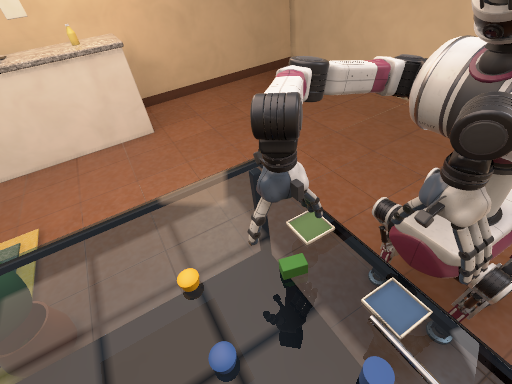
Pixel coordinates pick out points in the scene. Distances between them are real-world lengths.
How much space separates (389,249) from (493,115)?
3.562 feet

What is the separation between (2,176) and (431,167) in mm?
3680

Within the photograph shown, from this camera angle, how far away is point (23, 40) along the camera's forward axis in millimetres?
2743

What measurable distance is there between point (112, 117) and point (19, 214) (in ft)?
3.83

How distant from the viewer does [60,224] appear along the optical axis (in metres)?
2.00

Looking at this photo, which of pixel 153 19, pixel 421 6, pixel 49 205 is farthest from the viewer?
pixel 153 19

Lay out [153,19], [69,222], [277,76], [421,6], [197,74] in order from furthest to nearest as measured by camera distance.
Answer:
1. [197,74]
2. [153,19]
3. [421,6]
4. [69,222]
5. [277,76]

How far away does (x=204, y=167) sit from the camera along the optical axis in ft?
7.78

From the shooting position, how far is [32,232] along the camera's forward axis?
1.93m

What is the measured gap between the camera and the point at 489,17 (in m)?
0.47

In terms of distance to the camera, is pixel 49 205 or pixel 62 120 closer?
pixel 49 205

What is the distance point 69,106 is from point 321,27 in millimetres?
3101

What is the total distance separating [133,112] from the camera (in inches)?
110.22

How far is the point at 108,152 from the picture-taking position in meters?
2.78

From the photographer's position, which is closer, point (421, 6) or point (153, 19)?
point (421, 6)

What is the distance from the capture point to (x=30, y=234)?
1914 mm

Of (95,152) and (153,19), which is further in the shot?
(153,19)

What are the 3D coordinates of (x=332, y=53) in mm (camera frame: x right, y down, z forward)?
(1005, -1820, 3589)

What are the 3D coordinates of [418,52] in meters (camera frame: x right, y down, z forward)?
(1.574, -1.351, 2.645)

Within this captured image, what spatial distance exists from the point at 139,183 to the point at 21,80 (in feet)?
4.18

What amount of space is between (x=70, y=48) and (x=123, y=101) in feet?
1.91

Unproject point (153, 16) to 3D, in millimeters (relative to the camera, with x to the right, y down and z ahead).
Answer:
(-1192, -2040, 3175)

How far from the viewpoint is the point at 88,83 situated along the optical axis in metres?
2.48
